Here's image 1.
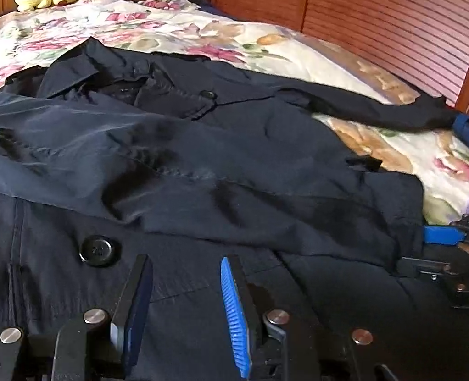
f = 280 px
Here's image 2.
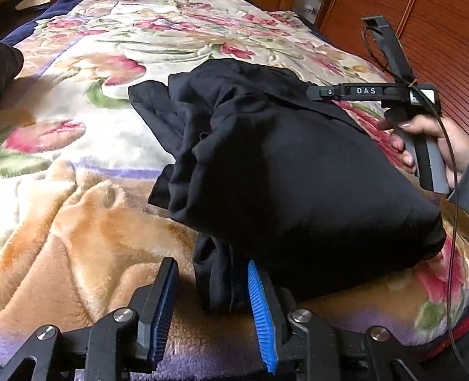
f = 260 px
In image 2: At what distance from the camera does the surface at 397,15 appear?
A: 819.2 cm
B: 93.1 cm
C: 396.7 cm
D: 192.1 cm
B
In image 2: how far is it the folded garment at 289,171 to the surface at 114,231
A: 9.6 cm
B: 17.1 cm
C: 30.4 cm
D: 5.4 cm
A
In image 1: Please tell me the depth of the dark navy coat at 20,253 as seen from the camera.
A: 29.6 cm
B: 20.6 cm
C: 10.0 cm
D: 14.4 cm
D
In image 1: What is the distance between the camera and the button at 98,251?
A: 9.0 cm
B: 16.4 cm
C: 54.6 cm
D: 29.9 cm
B
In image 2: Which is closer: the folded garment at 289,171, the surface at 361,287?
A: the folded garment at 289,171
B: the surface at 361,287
A
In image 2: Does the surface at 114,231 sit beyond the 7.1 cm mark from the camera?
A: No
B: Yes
B
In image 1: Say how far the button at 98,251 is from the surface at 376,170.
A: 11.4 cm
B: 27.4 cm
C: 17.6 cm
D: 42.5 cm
B
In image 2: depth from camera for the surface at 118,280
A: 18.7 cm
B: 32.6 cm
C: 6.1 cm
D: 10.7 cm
D
